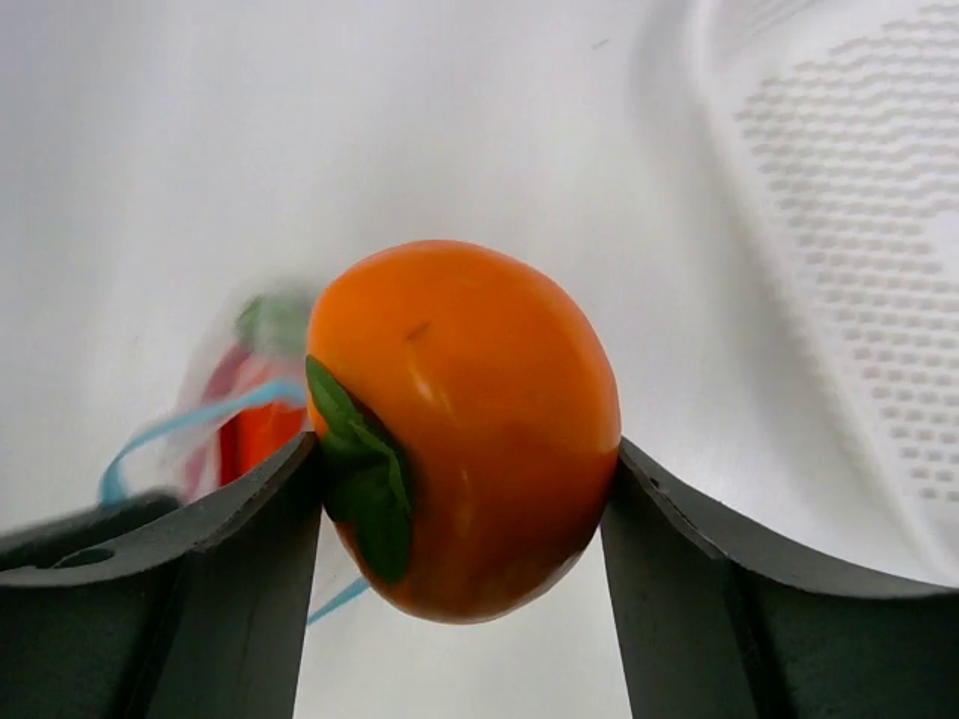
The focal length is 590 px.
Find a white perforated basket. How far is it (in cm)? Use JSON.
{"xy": [830, 96], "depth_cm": 33.8}
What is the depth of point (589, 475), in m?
0.113
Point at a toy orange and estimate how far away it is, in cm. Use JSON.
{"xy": [465, 408], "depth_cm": 10.1}
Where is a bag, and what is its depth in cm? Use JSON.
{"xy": [241, 411], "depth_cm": 37.9}
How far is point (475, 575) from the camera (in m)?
0.112
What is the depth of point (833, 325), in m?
0.329
